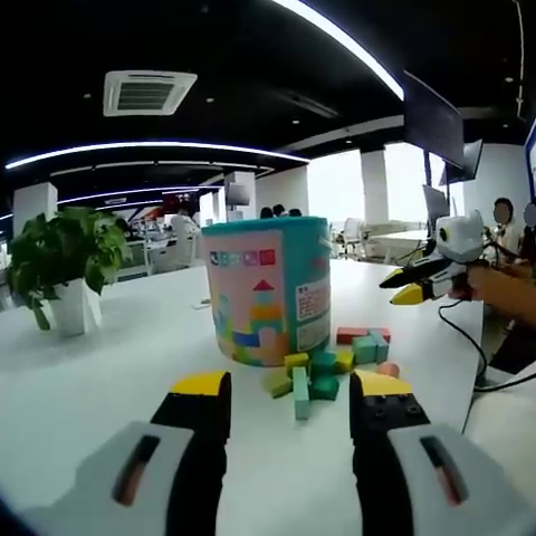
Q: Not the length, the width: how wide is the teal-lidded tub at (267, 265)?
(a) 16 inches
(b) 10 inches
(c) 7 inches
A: c
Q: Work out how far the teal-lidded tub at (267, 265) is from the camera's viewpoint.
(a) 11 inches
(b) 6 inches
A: a
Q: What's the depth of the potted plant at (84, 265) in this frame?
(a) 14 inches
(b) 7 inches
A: a
